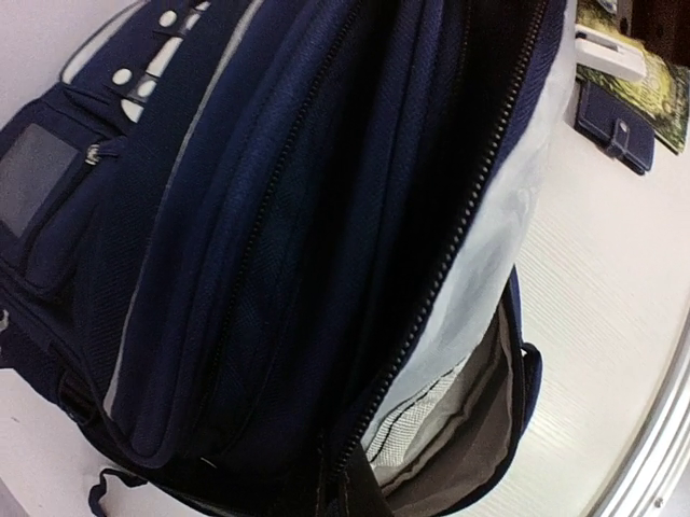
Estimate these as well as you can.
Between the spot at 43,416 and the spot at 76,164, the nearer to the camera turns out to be the spot at 76,164.
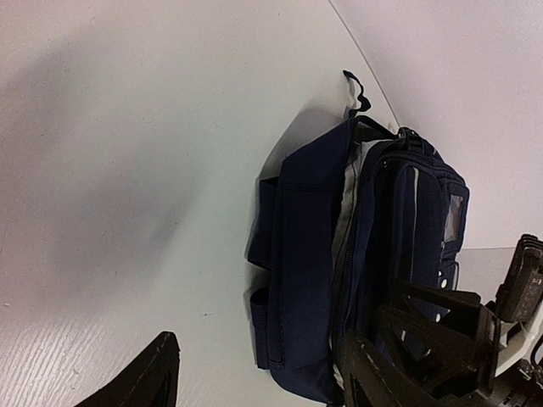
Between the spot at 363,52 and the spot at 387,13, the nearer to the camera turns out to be the spot at 387,13.
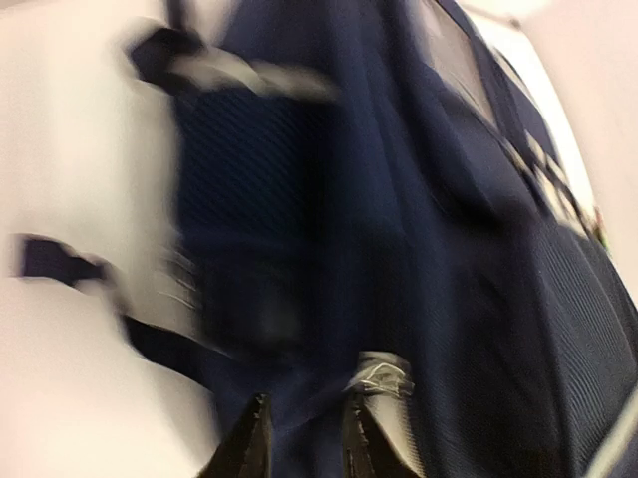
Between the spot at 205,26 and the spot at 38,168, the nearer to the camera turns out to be the spot at 38,168.
